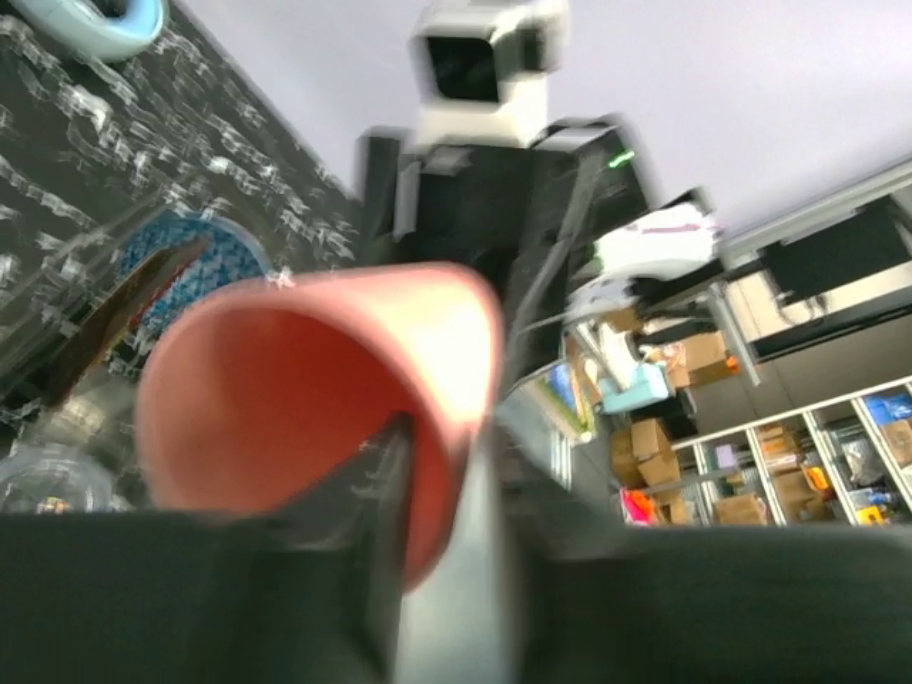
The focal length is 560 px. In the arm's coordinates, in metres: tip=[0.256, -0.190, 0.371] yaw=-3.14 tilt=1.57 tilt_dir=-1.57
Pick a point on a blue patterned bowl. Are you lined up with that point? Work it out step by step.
Blue patterned bowl: at (232, 257)
Going straight down, the gripper lands at: (450, 419)
Offset right in the picture ≈ 0.022 m, ignoring height (the point only appears left of the landing spot because of the viewpoint)
Offset up in the picture ≈ 0.269 m
Picture right, in the arm's axes = (cos(yaw), sin(yaw)) = (cos(-3.14), sin(-3.14)) = (-1.000, -0.002)
Picture up, in the arm's axes = (-sin(yaw), cos(yaw)) = (0.002, -1.000)
Move = offset right × picture right + offset up × picture up = 0.022 × (-1.000, -0.002) + 0.269 × (0.002, -1.000) = (-0.021, -0.269) m
Goal = tip + move = (0.256, -0.190) + (-0.021, -0.269) = (0.235, -0.459) m
Distance to move = √((-0.021)² + (-0.269)²) = 0.270 m
Lined up (within 0.02 m)? 0.270 ≥ 0.02, so no
